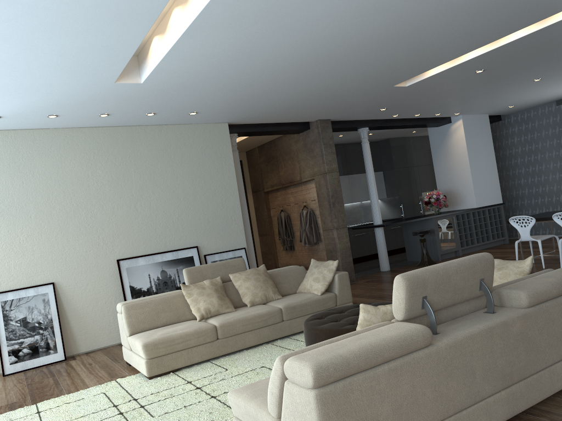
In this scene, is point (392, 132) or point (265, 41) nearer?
point (265, 41)

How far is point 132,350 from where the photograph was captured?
16.6 feet

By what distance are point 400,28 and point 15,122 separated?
460cm

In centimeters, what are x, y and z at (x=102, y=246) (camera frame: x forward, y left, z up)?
(662, 243, -50)

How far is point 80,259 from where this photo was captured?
6.46 m

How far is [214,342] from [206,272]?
1013mm

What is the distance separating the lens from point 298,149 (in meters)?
9.33

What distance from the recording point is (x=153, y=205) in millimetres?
7030

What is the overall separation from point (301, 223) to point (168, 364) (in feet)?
17.0

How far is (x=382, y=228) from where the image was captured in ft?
31.9

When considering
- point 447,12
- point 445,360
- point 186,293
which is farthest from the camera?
point 186,293

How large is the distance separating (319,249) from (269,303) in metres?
3.72

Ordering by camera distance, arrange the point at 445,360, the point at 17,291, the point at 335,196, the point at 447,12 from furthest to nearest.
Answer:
the point at 335,196
the point at 17,291
the point at 447,12
the point at 445,360

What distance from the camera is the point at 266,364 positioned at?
455 centimetres

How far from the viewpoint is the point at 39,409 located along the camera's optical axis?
426 centimetres

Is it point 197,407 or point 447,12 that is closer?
point 197,407

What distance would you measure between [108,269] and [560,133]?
973 cm

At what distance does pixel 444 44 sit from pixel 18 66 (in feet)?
14.1

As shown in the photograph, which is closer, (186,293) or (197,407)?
(197,407)

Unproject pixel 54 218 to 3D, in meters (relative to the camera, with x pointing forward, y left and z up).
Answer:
(6.35, 2.95, -0.11)

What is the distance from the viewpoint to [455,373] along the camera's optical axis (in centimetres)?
252

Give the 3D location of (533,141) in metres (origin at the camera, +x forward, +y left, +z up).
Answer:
(11.22, -5.83, 1.59)

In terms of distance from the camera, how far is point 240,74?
538cm
